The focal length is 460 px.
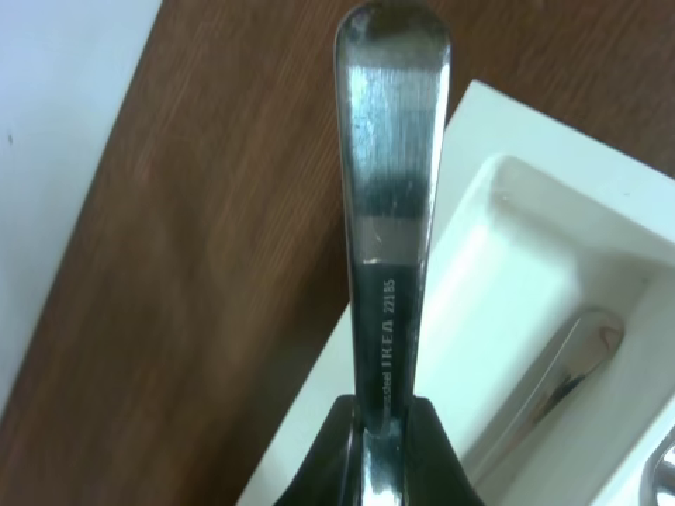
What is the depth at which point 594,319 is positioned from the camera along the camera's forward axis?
193 millimetres

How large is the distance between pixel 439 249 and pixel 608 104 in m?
0.102

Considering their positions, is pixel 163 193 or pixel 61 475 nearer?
pixel 163 193

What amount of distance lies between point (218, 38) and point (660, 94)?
0.217 meters

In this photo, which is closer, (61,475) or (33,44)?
(33,44)

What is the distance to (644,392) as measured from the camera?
0.526 feet

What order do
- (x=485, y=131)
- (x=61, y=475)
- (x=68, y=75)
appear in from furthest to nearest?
(x=61, y=475)
(x=68, y=75)
(x=485, y=131)

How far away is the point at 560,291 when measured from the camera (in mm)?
197

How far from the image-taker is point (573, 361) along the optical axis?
19.7 cm

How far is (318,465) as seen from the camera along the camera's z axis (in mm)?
65

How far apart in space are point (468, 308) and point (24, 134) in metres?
0.243

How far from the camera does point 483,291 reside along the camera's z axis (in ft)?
0.684

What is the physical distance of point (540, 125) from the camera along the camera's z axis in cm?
15.3

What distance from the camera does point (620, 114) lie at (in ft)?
0.609

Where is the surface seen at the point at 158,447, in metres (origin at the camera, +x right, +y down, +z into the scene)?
(-0.107, 0.117, 0.283)

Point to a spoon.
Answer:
(390,211)

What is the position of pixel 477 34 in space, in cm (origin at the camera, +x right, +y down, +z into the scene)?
(6.5, -10.1, 20.4)

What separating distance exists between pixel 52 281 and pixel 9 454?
0.128 metres
